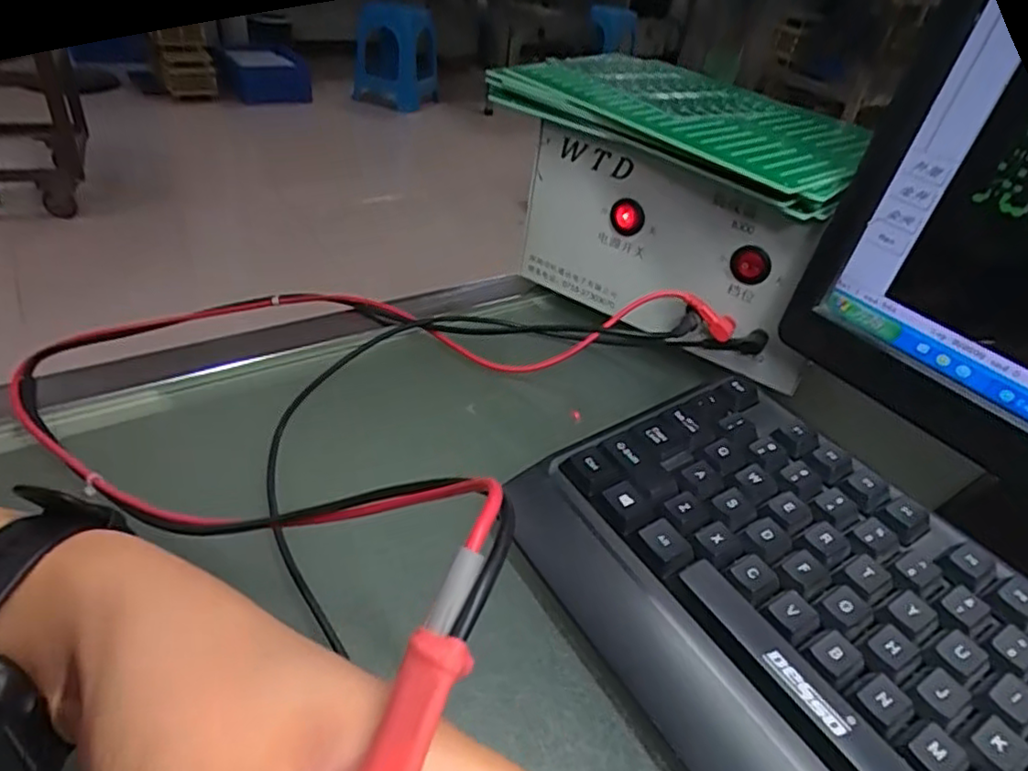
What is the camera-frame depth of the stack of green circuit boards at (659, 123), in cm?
40.1
